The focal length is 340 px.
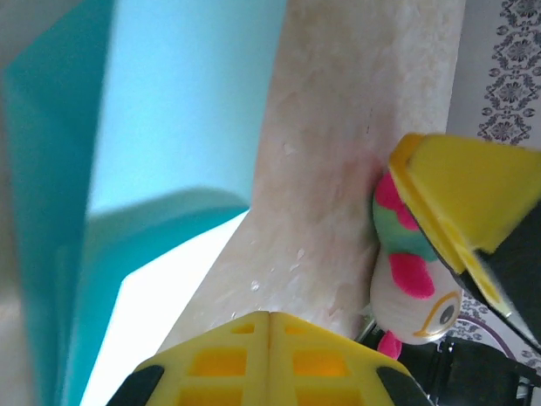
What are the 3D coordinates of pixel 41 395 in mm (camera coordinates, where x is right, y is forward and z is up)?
(-71, 105, -60)

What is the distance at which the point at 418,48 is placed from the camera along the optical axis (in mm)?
347

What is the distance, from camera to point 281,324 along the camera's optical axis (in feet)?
0.271

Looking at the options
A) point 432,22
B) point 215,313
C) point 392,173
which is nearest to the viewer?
point 392,173

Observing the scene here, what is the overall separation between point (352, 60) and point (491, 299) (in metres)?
0.175

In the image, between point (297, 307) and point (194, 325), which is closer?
point (194, 325)

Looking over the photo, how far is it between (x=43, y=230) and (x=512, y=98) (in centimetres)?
63.9

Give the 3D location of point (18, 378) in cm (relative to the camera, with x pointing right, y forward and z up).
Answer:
(-7.5, 10.0, -5.2)

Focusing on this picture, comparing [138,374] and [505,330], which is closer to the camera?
[138,374]

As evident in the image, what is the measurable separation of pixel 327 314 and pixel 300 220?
0.110m

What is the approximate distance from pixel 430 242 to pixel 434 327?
0.675ft

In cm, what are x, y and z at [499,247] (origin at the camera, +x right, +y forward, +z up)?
(6.5, 9.7, -1.3)

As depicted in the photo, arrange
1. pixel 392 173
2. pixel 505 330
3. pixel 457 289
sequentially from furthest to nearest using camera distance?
pixel 505 330, pixel 457 289, pixel 392 173

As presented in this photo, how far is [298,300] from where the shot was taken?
0.779 ft

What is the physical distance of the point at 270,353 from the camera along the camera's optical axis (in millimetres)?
69

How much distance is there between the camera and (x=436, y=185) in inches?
4.37

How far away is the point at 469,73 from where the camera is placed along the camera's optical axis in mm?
553

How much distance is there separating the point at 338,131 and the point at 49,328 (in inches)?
7.80

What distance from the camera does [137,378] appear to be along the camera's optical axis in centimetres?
6.0

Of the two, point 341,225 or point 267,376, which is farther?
point 341,225

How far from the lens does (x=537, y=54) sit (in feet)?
1.639

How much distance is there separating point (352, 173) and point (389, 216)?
5.3 cm

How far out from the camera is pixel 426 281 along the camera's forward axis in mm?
287
